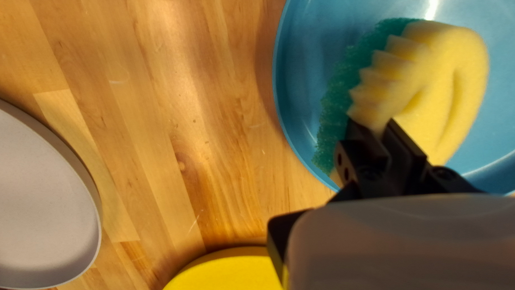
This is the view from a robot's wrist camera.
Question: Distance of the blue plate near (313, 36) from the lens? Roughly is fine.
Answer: 21 cm or so.

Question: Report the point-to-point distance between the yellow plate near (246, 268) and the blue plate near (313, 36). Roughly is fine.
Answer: 26 cm or so.

